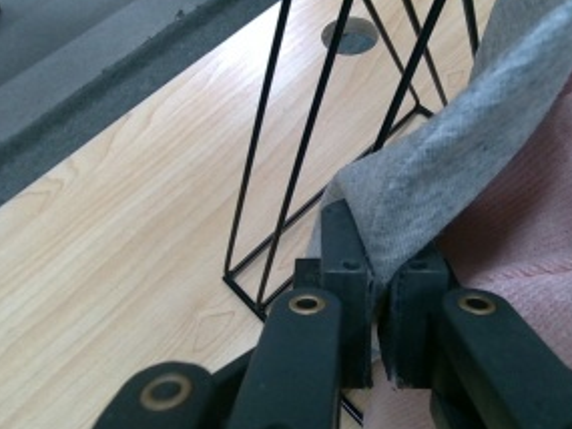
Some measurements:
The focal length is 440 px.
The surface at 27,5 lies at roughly 1460 millimetres from the camera.
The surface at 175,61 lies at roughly 1252 millimetres from the camera.
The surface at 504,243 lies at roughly 105 millimetres from the camera.
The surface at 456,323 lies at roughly 65 millimetres from the camera.
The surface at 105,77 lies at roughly 1252 millimetres from the camera.
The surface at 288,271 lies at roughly 272 millimetres from the camera.
